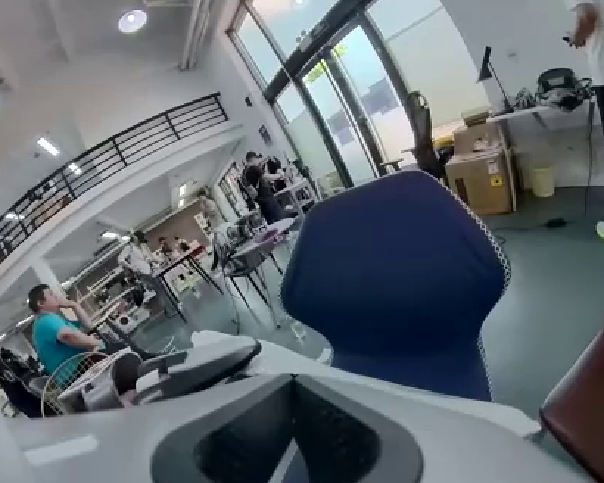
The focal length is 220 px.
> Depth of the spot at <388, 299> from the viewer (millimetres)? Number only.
405
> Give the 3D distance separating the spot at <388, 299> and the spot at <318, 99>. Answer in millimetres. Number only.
3666
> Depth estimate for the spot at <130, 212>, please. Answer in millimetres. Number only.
4147
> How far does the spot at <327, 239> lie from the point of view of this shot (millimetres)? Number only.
446
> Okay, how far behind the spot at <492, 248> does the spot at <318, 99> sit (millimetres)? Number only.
2953
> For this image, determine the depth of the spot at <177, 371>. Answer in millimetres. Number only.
116
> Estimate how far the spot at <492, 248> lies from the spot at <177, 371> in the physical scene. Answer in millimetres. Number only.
409
